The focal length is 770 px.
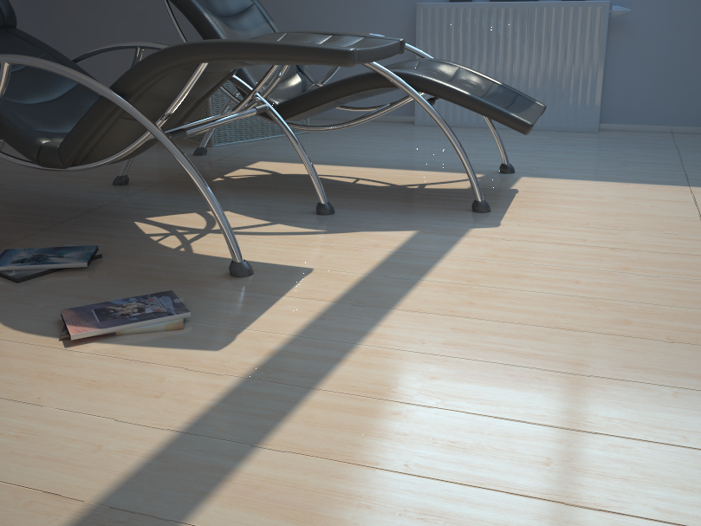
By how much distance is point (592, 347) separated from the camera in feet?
6.26

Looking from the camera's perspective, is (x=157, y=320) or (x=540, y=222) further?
(x=540, y=222)

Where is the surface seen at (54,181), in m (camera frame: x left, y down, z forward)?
(1.44, -0.40, 3.73)

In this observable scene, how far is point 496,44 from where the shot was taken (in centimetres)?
490

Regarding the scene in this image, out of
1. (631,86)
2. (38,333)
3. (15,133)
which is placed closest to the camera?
(38,333)

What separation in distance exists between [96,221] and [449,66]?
5.69 ft

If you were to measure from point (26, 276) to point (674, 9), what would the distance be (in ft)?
13.2

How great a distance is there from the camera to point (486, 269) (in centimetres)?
246

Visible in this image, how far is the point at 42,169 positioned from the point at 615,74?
3624mm

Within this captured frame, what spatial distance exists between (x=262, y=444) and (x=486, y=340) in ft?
2.29

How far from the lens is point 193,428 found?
1.57 m

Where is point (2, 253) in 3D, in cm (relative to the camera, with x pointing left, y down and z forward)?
(117, -3, 257)

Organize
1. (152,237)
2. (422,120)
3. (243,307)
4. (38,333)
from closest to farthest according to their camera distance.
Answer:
(38,333) < (243,307) < (152,237) < (422,120)

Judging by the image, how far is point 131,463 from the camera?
1452 mm

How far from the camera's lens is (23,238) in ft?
9.29

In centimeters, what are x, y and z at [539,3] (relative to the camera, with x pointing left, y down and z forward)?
(-117, -161, 474)

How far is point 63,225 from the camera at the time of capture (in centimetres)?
299

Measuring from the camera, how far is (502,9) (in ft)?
15.8

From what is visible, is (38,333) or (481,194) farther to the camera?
(481,194)

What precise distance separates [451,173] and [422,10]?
66.7 inches

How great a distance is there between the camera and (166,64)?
233 cm

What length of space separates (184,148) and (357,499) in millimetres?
3502
